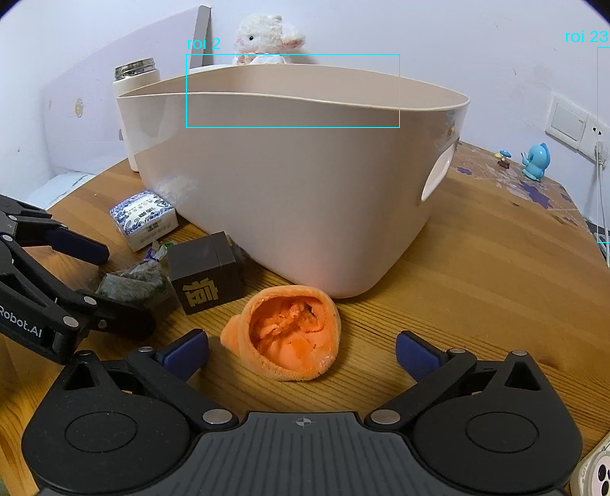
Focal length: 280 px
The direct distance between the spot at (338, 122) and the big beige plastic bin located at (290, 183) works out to 0.036 m.
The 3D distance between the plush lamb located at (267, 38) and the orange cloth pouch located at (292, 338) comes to 0.521 m.
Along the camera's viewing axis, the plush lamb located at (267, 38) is 0.391 m out.
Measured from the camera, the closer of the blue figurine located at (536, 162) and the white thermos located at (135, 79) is the white thermos.
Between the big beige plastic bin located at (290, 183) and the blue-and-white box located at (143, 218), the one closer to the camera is the big beige plastic bin.
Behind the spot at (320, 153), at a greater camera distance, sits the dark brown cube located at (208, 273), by 0.050 m.
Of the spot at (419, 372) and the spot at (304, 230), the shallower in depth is the spot at (419, 372).
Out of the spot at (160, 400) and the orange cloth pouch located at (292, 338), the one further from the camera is the orange cloth pouch located at (292, 338).
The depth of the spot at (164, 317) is 0.158 m.
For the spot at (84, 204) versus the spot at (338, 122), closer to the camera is the spot at (338, 122).
